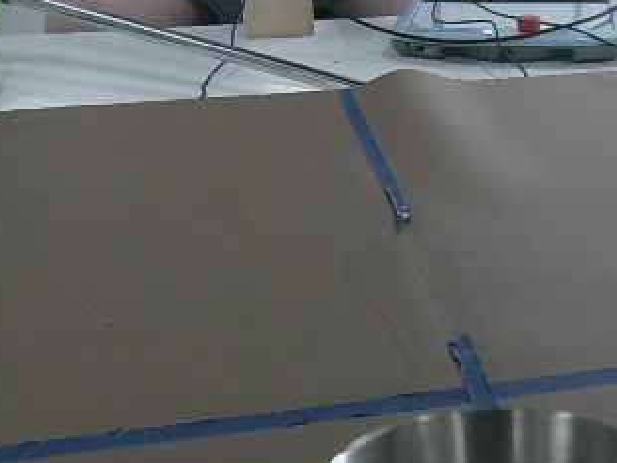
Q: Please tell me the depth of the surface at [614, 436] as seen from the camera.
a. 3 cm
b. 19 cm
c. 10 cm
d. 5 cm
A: b.
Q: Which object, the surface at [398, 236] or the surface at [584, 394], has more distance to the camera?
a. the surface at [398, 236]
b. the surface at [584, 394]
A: a.
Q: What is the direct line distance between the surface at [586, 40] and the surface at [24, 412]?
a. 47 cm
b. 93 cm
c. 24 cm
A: b.
